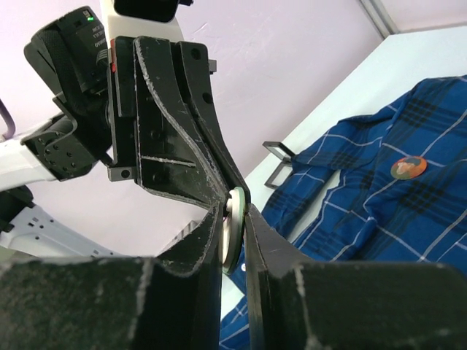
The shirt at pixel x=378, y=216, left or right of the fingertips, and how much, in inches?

Right by 7.0 inches

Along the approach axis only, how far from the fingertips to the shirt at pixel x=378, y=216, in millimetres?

104 millimetres

